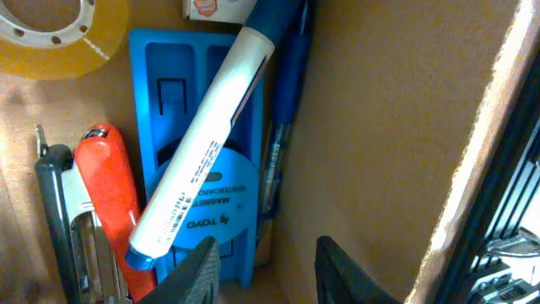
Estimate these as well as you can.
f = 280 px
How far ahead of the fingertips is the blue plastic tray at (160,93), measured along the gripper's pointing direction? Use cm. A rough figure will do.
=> 4 centimetres
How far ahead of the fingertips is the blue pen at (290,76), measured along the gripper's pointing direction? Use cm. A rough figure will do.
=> 6 centimetres
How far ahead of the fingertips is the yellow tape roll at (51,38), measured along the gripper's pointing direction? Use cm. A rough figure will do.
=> 3 centimetres
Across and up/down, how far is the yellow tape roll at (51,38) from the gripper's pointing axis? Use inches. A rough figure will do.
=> Left 3 inches / up 3 inches
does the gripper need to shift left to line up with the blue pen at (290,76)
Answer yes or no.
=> No
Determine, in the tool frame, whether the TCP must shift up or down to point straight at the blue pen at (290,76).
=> Up
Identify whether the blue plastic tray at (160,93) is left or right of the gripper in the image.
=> Left
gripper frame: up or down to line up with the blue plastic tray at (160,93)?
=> Up
